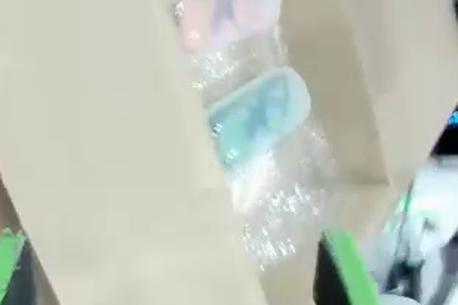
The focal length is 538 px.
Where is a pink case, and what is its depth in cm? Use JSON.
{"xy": [224, 12], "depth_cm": 52.7}
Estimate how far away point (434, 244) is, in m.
1.182
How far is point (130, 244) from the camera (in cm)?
31.9
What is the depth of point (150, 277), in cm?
32.6
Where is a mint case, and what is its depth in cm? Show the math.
Pixel: (260, 113)
Endpoints: (240, 87), (276, 143)
Size in pixels = √((276 - 240)² + (143 - 87)²) = 67 px
Physical size ≈ 6.5 cm
Distance from the camera = focal length · physical size / size in pixels = 538 · 6.5 / 67 = 52.2 cm
